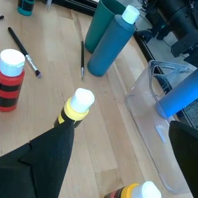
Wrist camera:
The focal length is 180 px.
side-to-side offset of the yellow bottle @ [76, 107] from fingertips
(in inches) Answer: 2.0 inches to the left.
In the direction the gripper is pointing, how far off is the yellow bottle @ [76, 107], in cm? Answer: ~11.7 centimeters.
